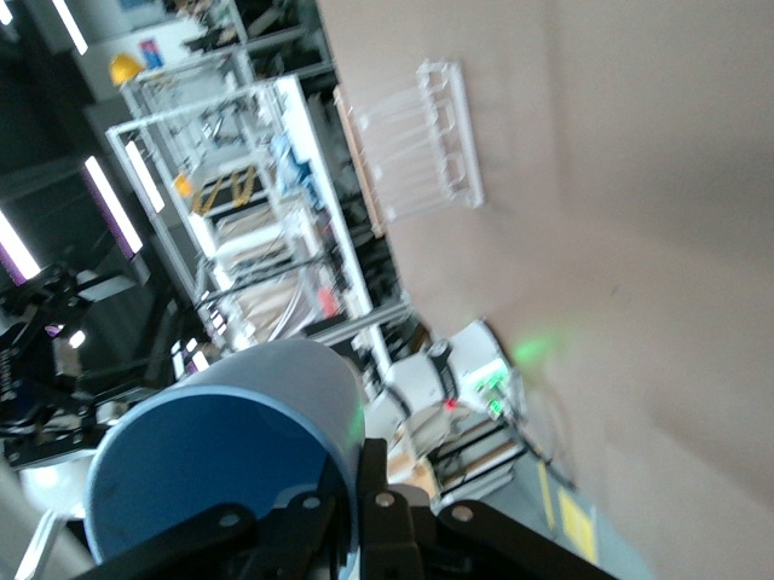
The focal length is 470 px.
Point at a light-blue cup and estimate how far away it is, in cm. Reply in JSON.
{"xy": [246, 434], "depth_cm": 21.1}
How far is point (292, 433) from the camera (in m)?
0.23
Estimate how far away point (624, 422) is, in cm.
66.4
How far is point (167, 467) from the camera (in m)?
0.17
